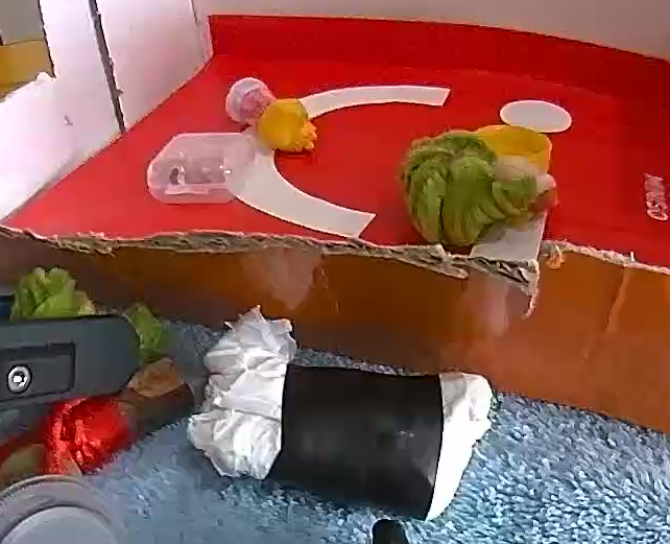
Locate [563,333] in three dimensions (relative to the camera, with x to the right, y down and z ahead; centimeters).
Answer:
(4.7, 1.1, 12.6)

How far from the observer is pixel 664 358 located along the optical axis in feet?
0.40

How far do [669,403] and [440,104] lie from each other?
191mm

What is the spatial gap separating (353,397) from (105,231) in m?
0.13

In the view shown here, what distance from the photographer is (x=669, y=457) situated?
0.447ft

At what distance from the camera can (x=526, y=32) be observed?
11.41 inches

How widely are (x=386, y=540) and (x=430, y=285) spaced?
4.9cm

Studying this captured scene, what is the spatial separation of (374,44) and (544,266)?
0.24 meters

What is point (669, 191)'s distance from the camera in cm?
22.5

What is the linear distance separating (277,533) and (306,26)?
27.1 centimetres

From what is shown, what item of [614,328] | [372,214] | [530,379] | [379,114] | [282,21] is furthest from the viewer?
[282,21]

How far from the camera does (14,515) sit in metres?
0.13

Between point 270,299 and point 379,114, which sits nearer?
point 270,299

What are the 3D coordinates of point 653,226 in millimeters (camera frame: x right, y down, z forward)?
(110, -21, 206)

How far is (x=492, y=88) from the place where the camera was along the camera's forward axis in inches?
11.83

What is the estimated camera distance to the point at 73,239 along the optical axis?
0.15m

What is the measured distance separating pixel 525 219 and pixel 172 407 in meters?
0.12

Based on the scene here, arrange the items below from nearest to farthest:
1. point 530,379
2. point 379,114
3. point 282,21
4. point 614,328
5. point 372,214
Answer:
point 614,328 → point 530,379 → point 372,214 → point 379,114 → point 282,21

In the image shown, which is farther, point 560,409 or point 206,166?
point 206,166

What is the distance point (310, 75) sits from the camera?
32.2 centimetres

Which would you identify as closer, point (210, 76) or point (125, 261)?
point (125, 261)

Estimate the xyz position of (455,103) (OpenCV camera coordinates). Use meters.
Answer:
(0.056, -0.079, 0.290)

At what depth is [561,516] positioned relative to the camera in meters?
0.13
